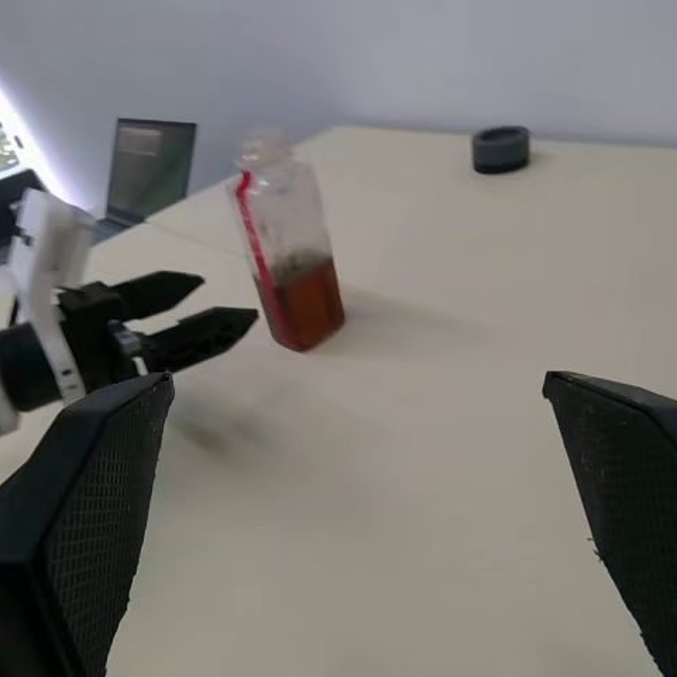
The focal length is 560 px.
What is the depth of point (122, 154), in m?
0.91
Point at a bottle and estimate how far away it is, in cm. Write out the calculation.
Pixel: (289, 254)
Endpoints: (261, 135), (314, 345)
Size in pixels = sqrt((314 - 261)^2 + (345 - 135)^2) = 217 px
Physical size ≈ 15.0 cm
Distance = focal length * physical size / size in pixels = 560 * 15.0 / 217 = 38.7 cm
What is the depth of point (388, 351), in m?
0.40
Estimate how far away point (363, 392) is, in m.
0.37
